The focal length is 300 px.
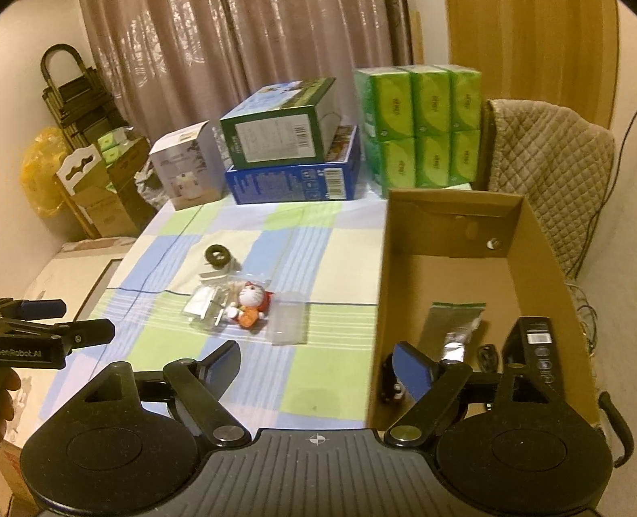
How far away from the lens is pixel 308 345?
403 millimetres

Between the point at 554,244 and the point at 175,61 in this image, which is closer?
the point at 554,244

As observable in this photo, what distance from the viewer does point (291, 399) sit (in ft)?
1.136

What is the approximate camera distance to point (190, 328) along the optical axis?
45.3cm

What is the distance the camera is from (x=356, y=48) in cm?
117.8

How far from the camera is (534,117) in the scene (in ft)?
1.689

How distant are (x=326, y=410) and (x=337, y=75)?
1.468 meters

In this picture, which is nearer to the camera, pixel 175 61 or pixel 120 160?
pixel 120 160

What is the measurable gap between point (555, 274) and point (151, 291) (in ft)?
2.163

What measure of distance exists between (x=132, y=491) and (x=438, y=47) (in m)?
0.881

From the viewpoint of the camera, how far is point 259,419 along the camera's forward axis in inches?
13.01

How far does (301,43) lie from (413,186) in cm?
113.7

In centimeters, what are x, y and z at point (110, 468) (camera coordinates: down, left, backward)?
(3.8, 3.9, -3.6)

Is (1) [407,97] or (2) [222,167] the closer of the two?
(1) [407,97]

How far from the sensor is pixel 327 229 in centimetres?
57.4

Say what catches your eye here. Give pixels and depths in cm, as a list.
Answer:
- cardboard box [403, 278]: 45.6 cm

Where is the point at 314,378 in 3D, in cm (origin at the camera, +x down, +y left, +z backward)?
(15.3, 0.5, -36.5)

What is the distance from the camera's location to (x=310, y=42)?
122.2 cm
